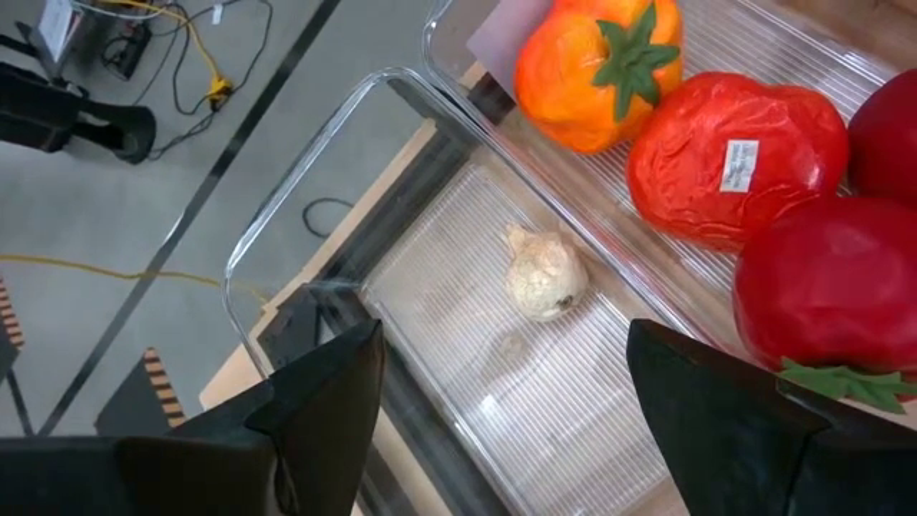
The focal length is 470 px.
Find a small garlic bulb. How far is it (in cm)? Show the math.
Location: (545, 273)
Edge pixels: (547, 232), (547, 320)
Apparent span = 320 - 232 = 88 px
Actual span ≈ 4.6 cm
Depth = focal length * actual span / apparent span = 470 * 4.6 / 88 = 24.6 cm
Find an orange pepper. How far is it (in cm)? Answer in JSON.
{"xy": [595, 72], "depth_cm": 20.2}
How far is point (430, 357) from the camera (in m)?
0.303
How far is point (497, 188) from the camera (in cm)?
29.2
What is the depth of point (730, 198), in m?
0.182
